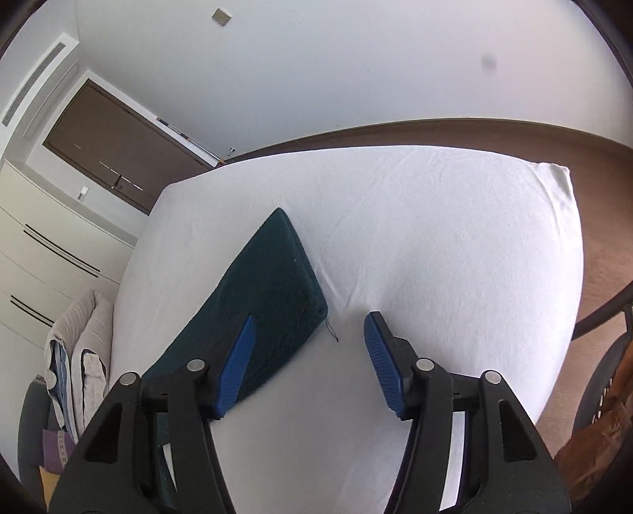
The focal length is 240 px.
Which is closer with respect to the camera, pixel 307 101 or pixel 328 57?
pixel 328 57

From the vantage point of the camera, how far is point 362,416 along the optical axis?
13.1 cm

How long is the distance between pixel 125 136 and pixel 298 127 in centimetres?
189.4

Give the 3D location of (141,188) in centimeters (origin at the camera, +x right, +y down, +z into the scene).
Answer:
(-172.1, -70.0, 199.1)

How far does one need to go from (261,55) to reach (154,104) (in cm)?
154.1

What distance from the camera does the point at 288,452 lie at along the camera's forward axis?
14.5cm

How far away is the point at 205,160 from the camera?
7.766ft

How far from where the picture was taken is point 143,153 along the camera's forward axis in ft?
6.328

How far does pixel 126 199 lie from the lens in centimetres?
190.7

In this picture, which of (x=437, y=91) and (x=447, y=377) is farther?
(x=437, y=91)

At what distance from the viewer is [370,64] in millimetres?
755

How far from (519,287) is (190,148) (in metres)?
2.816

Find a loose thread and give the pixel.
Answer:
(332,332)

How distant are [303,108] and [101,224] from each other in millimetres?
1862

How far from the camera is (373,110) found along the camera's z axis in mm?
1010

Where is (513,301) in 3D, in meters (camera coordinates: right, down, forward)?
(0.119, 0.025, 0.106)

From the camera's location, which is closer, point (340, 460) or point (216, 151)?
point (340, 460)

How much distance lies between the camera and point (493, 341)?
0.105 m
